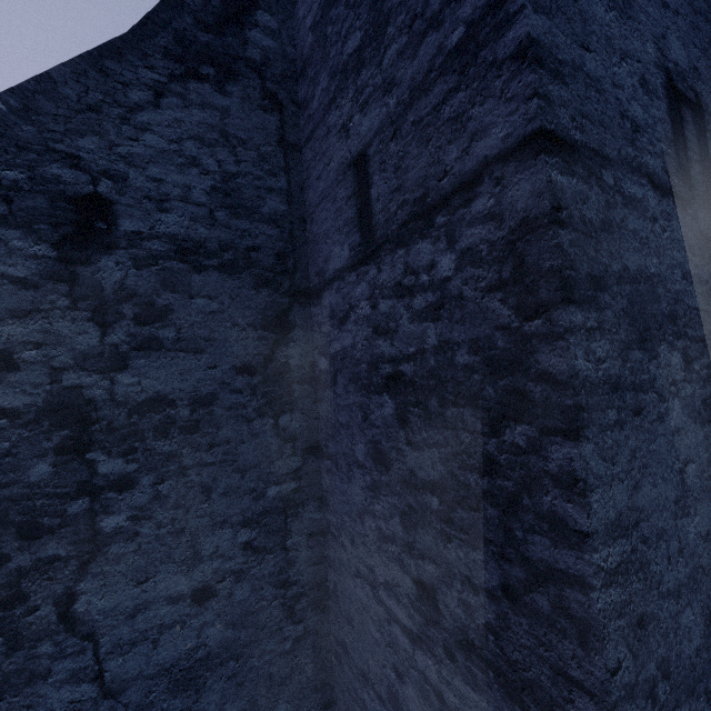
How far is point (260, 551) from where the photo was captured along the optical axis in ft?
10.3

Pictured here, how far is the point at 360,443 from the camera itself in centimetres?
281

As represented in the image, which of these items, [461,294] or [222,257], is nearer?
[461,294]

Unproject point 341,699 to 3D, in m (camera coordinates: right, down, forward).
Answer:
(-0.12, 3.07, 3.17)

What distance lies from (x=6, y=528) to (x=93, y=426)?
0.78m

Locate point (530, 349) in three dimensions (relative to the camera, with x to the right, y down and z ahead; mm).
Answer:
(753, -26, 1529)

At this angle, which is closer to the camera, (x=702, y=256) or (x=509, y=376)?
(x=509, y=376)

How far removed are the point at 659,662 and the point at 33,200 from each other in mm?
4529

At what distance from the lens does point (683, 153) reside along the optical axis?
2.26m

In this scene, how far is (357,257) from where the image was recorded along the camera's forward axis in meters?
2.81

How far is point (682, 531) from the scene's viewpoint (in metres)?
1.70

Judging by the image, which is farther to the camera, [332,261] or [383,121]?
[332,261]

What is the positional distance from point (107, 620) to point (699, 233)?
4.81 m

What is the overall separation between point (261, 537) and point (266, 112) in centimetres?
413

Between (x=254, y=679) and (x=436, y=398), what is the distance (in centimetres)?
297

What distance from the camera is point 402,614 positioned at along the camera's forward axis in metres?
2.36

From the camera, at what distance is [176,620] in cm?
279

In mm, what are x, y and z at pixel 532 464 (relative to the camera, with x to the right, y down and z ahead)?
(762, 470, 1528)

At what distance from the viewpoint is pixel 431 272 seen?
206 cm

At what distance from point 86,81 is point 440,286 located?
132 inches

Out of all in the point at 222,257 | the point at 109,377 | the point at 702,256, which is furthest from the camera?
the point at 222,257

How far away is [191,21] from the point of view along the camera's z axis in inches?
133

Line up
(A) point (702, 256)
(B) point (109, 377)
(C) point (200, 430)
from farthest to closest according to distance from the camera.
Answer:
(C) point (200, 430) → (B) point (109, 377) → (A) point (702, 256)
